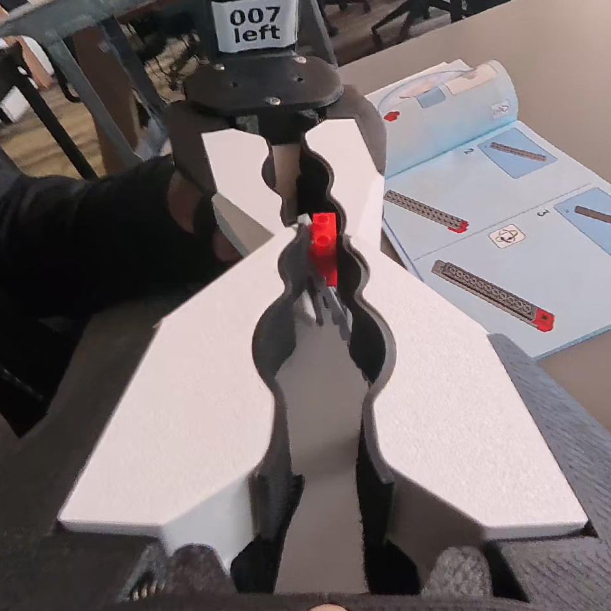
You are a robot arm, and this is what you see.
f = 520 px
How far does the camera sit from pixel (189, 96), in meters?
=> The depth of pixel (189, 96) is 0.233 m.
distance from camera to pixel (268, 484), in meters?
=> The camera is separated from pixel (268, 484) by 0.072 m.
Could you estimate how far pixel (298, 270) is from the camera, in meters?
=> Pixel (298, 270) sits 0.129 m from the camera.
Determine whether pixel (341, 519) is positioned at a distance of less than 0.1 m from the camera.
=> no
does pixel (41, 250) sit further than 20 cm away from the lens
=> yes
